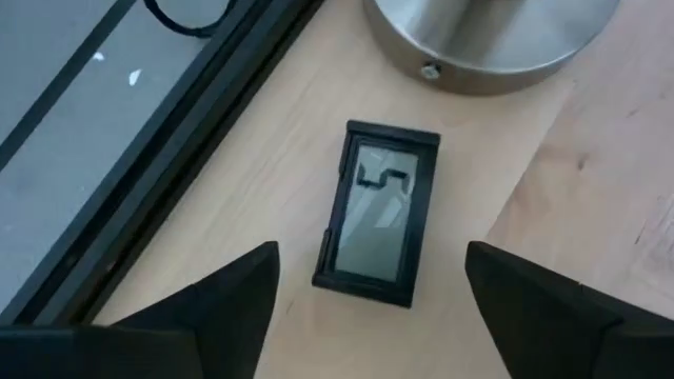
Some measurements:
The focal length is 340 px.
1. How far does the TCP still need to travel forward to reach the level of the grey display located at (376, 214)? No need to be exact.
2 cm in the pointing direction.
